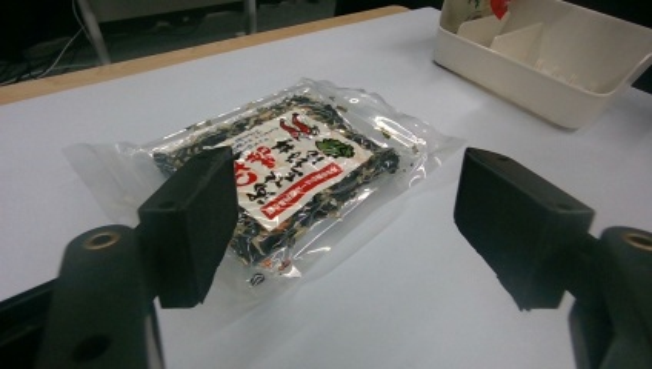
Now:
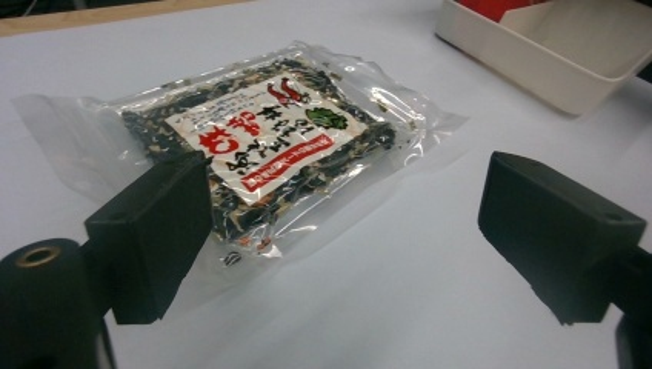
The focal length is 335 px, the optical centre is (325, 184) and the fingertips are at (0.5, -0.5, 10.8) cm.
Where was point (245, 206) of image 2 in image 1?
[265, 232]
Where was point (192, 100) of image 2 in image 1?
[214, 139]
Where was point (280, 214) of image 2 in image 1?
[297, 238]
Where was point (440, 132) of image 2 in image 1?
[441, 155]
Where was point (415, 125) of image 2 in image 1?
[418, 149]
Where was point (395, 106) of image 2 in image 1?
[398, 133]
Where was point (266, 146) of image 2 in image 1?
[282, 177]
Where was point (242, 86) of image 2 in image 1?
[257, 124]
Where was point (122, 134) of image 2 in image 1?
[154, 173]
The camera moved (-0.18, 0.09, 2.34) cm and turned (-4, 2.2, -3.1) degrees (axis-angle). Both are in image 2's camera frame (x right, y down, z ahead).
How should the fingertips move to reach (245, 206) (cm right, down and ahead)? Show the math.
In image 1: (265, 232)
Lens distortion: small
Without the rotation = (265, 232) rotated by (4, -2.2, 3.1) degrees = (250, 205)
Parallax in x = 250 − 245 = 5 px, too small to triangulate
Depth ≈ 20.5 cm
Right of the camera = (x − centre x) × depth ÷ focal length = (245 − 325) × 20.5 ÷ 335 = -4.9 cm
Down from the camera = (y − centre y) × depth ÷ focal length = (206 − 184) × 20.5 ÷ 335 = 1.3 cm
From the fingertips = (right, down, depth) − fingertips = (-4.9, 1.3, 20.5) − (0.5, -0.5, 10.8) = (-5.4, 1.8, 9.7) cm
Would closing now pinch that exact spot? no
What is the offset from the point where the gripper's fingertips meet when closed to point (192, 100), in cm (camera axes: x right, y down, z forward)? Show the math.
In image 1: (214, 139)
Lens distortion: small
Without the rotation = (214, 139) rotated by (4, -2.2, 3.1) degrees = (201, 108)
Parallax in x = 201 − 192 = 9 px, too small to triangulate
Depth ≈ 26.0 cm
Right of the camera = (x − centre x) × depth ÷ focal length = (192 − 325) × 26.0 ÷ 335 = -10.3 cm
Down from the camera = (y − centre y) × depth ÷ focal length = (100 − 184) × 26.0 ÷ 335 = -6.5 cm
From the fingertips = (right, down, depth) − fingertips = (-10.3, -6.5, 26.0) − (0.5, -0.5, 10.8) = (-10.8, -6.0, 15.2) cm
Would closing now pinch that exact spot? no
